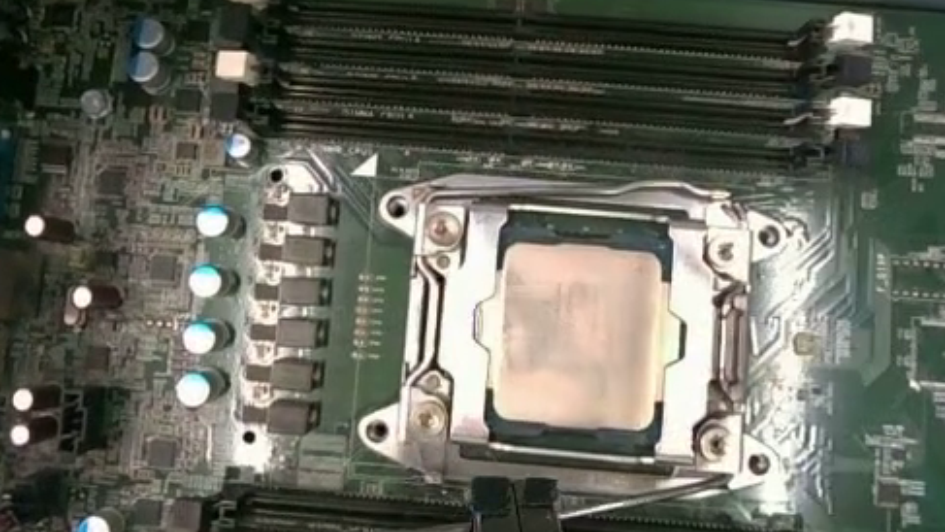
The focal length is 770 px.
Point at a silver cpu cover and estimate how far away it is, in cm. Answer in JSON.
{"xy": [577, 352], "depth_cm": 18.4}
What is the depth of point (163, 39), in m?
0.196
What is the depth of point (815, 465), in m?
0.187
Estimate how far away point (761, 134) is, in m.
0.194
